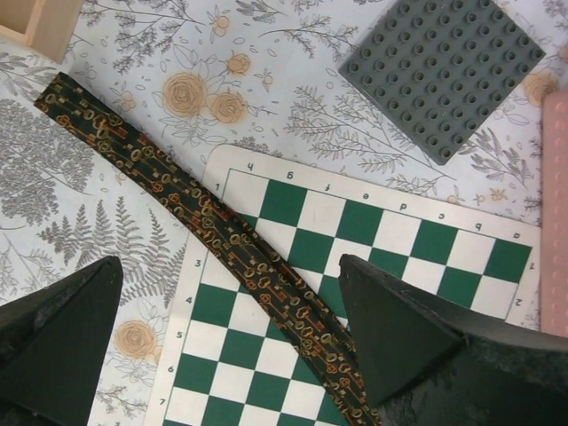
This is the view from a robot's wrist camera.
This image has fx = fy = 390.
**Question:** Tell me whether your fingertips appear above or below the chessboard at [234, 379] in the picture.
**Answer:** Above.

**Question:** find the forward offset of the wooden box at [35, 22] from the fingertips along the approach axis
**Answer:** 21.3 cm.

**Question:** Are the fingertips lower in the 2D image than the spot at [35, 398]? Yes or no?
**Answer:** No.

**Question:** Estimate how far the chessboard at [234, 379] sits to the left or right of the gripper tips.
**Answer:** Right: 0.4 cm.

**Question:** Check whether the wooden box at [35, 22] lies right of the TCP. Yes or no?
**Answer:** No.

